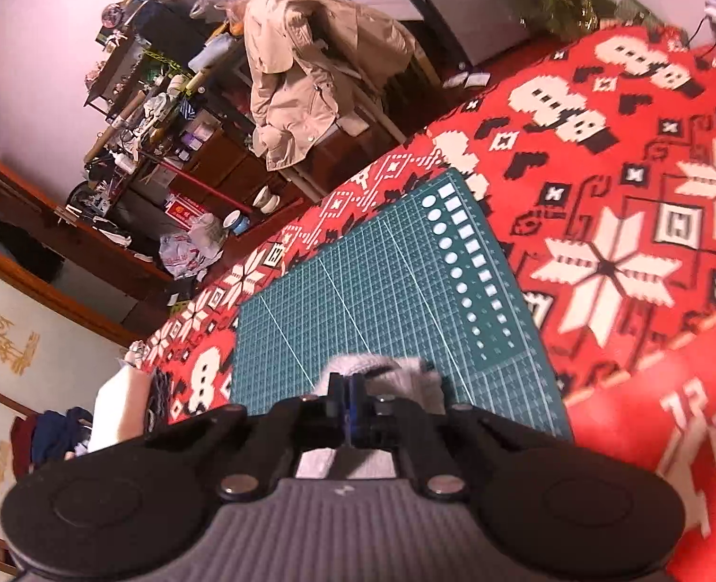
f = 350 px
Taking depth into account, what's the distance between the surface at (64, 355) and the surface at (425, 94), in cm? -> Between the surface at (64, 355) and the surface at (425, 94), the distance is 226 centimetres.
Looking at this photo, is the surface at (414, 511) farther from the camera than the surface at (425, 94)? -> no
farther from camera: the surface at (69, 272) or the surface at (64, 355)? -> In terms of distance to the camera, between the surface at (69, 272) and the surface at (64, 355) the larger belongs to the surface at (69, 272).
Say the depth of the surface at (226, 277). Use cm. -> The picture puts the surface at (226, 277) at a depth of 51 centimetres.
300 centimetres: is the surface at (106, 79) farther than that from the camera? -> no
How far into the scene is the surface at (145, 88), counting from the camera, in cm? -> The picture puts the surface at (145, 88) at a depth of 149 centimetres.
